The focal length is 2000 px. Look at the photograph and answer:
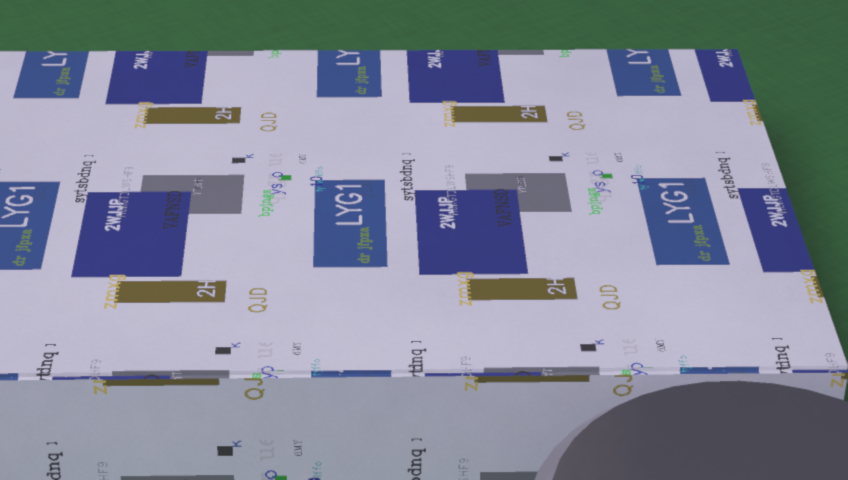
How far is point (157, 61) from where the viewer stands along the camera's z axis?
503 mm

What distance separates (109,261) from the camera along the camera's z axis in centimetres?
42.8

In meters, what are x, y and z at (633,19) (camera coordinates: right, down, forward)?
(0.063, -0.066, 0.598)

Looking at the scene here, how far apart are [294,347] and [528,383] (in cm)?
4.8

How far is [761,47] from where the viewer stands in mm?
584

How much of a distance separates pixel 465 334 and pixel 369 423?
0.027 meters

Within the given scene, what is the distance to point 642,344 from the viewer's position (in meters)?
0.406

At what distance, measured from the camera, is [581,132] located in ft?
1.563

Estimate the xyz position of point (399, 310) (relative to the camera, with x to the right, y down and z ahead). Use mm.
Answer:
(-5, 15, 415)

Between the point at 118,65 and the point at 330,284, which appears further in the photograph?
the point at 118,65

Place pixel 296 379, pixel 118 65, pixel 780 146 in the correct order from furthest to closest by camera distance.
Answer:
pixel 780 146
pixel 118 65
pixel 296 379

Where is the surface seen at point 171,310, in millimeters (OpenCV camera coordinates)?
(-52, 15, 414)

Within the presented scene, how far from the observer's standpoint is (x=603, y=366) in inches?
15.74

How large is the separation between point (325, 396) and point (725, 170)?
0.391ft

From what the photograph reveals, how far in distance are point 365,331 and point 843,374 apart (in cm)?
9.7

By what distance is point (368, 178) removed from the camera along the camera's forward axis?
458mm

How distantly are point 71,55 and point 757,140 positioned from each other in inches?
6.77

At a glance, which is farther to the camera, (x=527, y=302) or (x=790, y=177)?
(x=790, y=177)

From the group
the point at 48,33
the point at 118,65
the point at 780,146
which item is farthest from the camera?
the point at 48,33

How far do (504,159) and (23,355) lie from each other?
12.6 centimetres

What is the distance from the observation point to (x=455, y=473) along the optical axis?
0.412 metres

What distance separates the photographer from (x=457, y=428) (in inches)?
15.96
